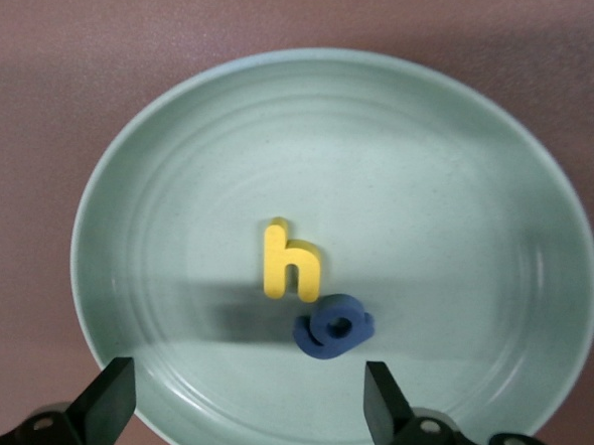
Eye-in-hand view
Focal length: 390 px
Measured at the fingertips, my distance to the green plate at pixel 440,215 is 10.2 centimeters.
